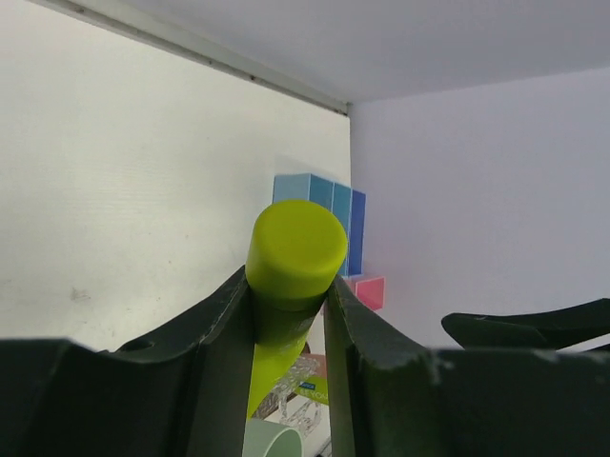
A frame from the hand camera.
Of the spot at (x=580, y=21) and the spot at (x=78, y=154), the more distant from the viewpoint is the spot at (x=580, y=21).
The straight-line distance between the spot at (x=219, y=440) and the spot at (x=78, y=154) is thirty-five centimetres.
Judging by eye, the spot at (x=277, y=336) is fourteen centimetres from the camera.
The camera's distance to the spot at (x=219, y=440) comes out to eight centimetres.
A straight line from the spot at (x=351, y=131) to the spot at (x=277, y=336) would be eighty-one centimetres long.
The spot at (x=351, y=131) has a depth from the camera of eighty-nine centimetres.
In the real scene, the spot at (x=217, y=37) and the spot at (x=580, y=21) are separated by forty-six centimetres, point to point.
